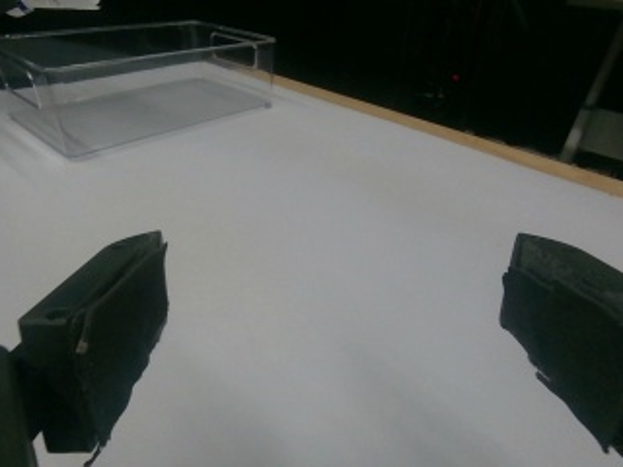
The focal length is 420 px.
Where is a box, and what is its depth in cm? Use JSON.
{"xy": [117, 84], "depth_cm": 37.2}
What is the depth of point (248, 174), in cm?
36.5
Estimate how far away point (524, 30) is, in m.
1.437
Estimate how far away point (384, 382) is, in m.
0.196
